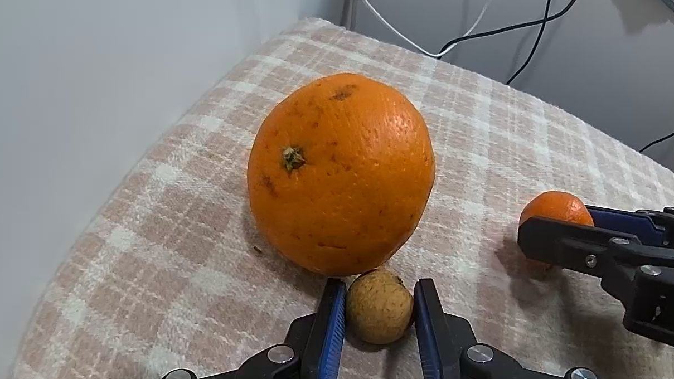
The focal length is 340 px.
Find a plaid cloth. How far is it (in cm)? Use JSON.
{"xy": [171, 279], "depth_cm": 11.3}
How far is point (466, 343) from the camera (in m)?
0.085
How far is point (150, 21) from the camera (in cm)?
11.6
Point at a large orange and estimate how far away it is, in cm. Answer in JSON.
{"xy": [342, 169], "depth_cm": 9.7}
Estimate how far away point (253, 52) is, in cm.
22.8
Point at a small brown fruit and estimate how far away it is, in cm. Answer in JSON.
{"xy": [379, 302], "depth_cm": 10.9}
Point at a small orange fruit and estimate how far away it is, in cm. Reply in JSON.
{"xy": [552, 204], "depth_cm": 14.4}
